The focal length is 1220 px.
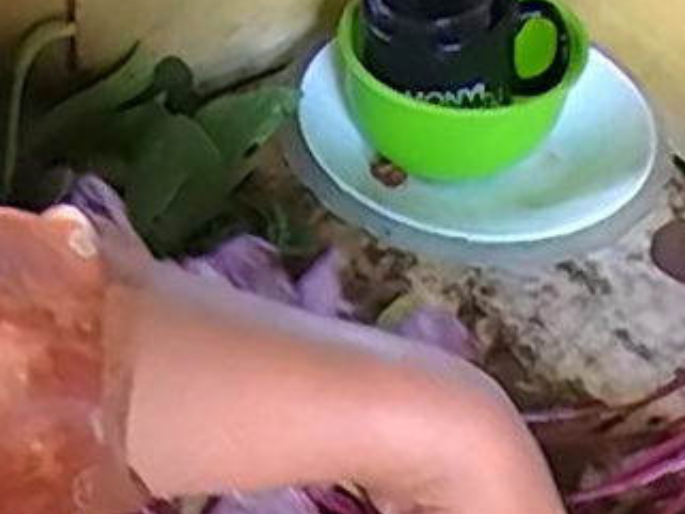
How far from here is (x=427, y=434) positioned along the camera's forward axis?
34.4 centimetres

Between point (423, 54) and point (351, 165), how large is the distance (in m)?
0.081

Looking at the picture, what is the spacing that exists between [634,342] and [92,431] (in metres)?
0.431

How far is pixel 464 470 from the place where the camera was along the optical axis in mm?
349

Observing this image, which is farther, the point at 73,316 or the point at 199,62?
the point at 199,62

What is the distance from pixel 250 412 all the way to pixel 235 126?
0.386m

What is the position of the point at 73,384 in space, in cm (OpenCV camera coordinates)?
(-6.5, 3.1, 29.1)

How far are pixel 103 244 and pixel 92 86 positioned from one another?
1.234 ft

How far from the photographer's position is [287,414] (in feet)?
1.074

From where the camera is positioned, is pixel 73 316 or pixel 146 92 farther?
pixel 146 92

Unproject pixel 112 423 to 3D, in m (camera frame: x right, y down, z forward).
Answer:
(-0.057, 0.041, 0.298)

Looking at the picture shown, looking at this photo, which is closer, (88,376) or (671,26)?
(88,376)

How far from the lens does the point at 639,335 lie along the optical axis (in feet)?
2.202

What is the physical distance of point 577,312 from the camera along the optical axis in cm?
67.7

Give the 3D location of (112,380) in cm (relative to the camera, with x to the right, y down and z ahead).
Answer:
(-5.7, 3.1, 29.7)

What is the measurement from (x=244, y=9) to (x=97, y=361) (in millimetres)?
466

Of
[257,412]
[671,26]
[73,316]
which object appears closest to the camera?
[73,316]

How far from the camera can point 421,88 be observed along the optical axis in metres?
0.676

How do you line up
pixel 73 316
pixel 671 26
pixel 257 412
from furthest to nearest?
pixel 671 26
pixel 257 412
pixel 73 316

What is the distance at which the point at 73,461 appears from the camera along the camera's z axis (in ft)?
0.970

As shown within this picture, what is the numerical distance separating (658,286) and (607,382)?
7.5cm

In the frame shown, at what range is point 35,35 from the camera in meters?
0.610

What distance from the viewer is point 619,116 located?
0.688 m
